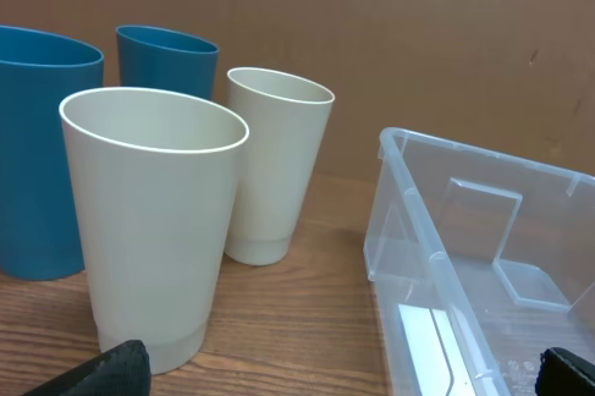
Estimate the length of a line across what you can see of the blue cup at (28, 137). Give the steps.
Real size ≈ 18.0 cm
Opposite edges: (28, 29), (28, 279)
Size in pixels = 279 − 29 = 250 px
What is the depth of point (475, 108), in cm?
58.2
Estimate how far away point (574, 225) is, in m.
0.462
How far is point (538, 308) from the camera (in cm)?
43.9
